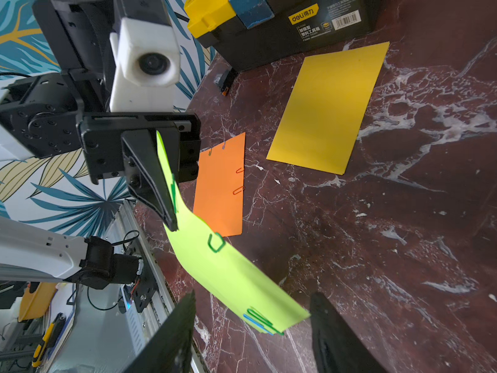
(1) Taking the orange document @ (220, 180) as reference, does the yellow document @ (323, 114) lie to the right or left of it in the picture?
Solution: right
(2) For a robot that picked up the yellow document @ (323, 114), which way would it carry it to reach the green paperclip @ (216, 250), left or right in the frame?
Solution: left
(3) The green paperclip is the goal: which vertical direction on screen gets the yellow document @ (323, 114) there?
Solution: down
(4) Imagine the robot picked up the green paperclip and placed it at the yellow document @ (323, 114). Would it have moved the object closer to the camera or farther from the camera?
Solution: farther
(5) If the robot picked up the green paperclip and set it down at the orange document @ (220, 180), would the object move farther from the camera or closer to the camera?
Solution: farther
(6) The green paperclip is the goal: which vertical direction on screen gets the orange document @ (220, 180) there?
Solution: down
